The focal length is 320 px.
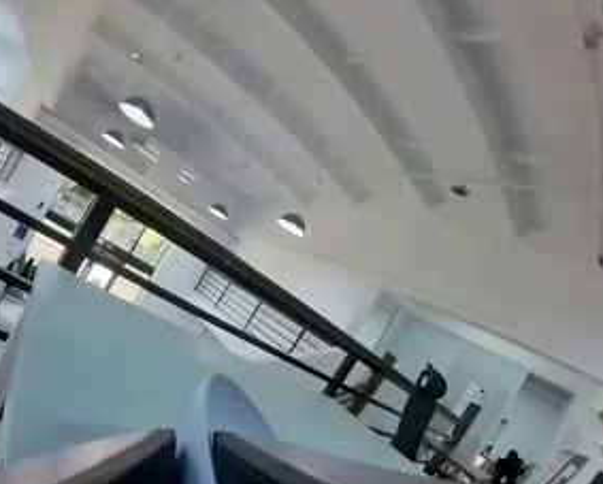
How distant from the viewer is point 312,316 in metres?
1.347

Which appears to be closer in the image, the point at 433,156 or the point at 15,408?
the point at 15,408

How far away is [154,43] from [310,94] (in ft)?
8.257

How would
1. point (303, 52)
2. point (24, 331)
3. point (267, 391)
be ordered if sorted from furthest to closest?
1. point (303, 52)
2. point (267, 391)
3. point (24, 331)

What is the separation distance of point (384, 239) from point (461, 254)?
1.355 m

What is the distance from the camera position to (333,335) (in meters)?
1.449

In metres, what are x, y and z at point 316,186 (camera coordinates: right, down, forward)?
(0.315, -1.115, 6.677)

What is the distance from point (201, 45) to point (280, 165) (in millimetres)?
2765

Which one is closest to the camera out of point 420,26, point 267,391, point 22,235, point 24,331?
point 24,331

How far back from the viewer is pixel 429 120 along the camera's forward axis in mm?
4021

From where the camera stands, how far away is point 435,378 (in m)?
1.890

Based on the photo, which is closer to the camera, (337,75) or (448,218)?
(337,75)

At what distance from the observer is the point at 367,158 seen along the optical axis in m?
5.337

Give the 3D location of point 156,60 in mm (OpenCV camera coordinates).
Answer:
(-2178, -3091, 4641)

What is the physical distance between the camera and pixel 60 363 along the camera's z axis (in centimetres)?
26.5

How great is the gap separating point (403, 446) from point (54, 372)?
6.395ft

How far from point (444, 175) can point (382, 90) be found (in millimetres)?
1601

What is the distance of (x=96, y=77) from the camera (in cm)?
504.3

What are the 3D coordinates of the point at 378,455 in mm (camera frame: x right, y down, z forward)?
(245, 574, 809)

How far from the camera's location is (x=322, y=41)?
3591 mm

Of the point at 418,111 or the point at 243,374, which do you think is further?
the point at 418,111

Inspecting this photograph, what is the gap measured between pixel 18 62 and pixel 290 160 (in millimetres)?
4939

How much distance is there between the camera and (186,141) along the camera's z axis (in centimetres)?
630.7
